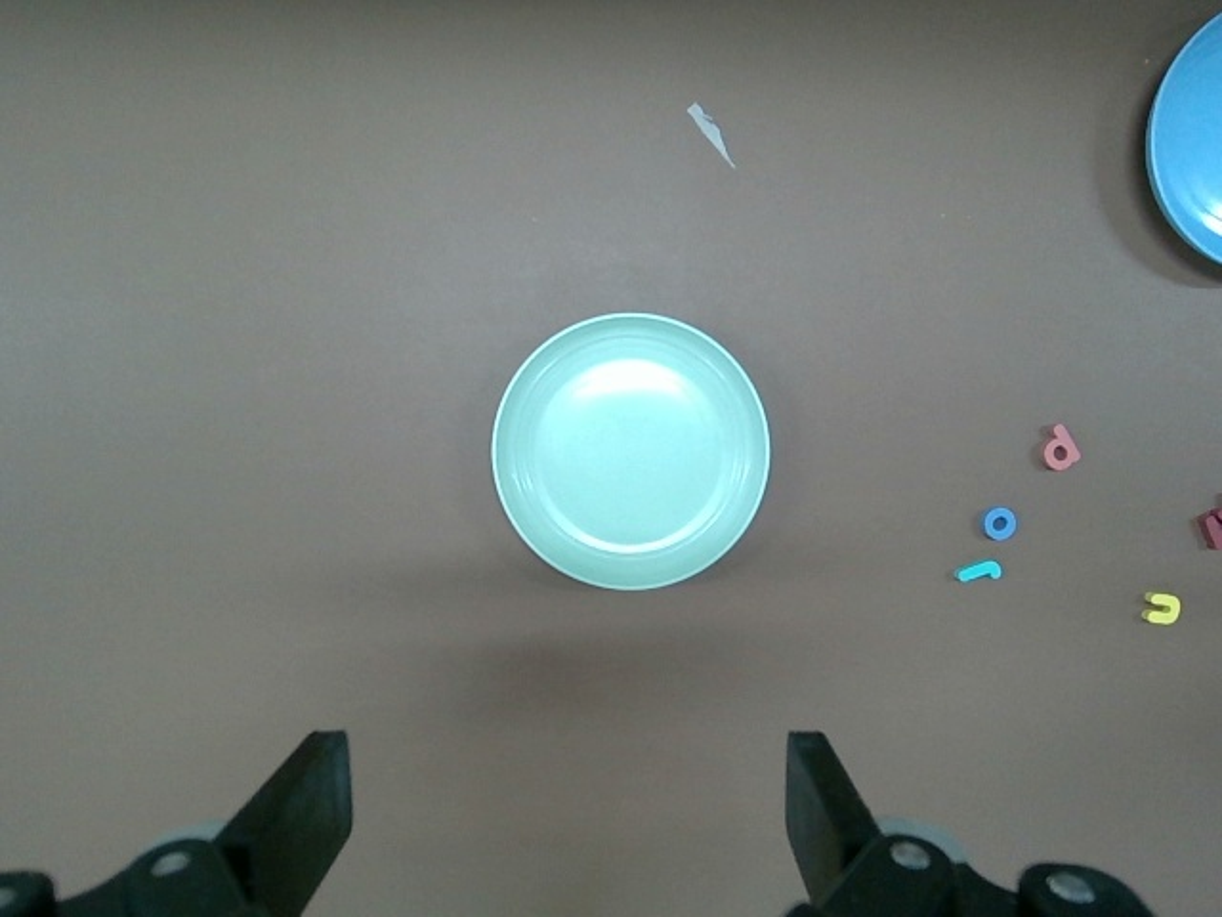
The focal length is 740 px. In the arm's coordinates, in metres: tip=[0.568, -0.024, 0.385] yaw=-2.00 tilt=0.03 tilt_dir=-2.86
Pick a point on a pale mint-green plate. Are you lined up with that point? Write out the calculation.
Pale mint-green plate: pixel (631, 434)
Going straight down, the gripper lands at: (594, 494)
Error right in the image ~ 0.028 m
Error up in the image ~ 0.044 m
Image right, in the arm's axes = (cos(yaw), sin(yaw)) = (cos(-2.00), sin(-2.00)) = (-0.416, -0.909)
Image up, in the arm's axes = (-sin(yaw), cos(yaw)) = (0.909, -0.416)
Move = error right * image right + error up * image up = 0.028 * (-0.416, -0.909) + 0.044 * (0.909, -0.416) = (0.028, -0.044) m
New position = tip + move = (0.568, -0.024) + (0.028, -0.044) = (0.596, -0.068) m
Distance to move = sqrt(0.028**2 + (-0.044)**2) = 0.052 m
Lined up (within 0.02 m)? 0.052 >= 0.02, so no
